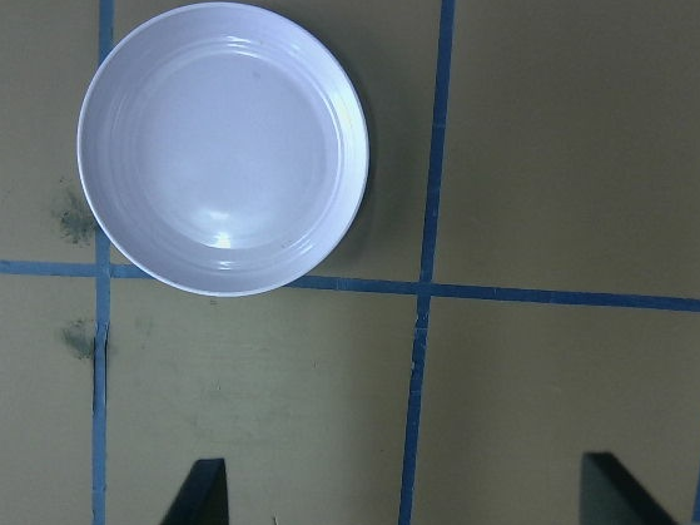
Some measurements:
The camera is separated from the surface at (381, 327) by 44.5 cm.
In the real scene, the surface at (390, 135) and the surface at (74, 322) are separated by 27.5 cm, point to point.
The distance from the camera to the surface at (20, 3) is 40.8 cm.
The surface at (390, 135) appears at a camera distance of 42.5 cm.
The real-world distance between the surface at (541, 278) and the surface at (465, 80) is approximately 16.0 cm.
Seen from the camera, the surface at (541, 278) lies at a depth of 44.2 cm.
